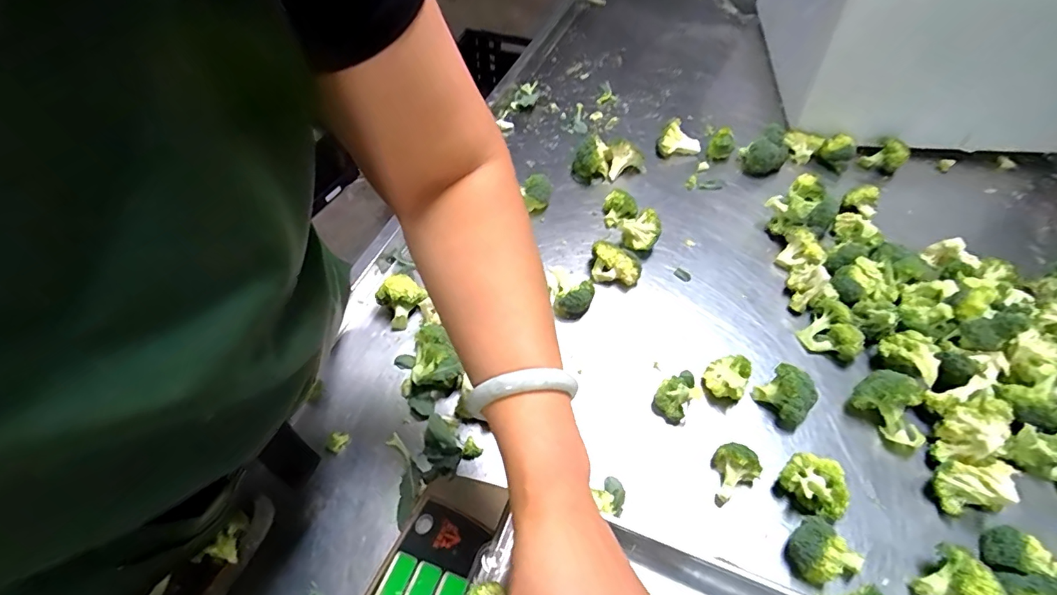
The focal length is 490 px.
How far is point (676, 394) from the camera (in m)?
0.518
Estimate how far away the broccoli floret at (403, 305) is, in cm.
60.1
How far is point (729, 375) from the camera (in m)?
0.532
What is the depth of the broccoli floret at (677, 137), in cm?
80.8
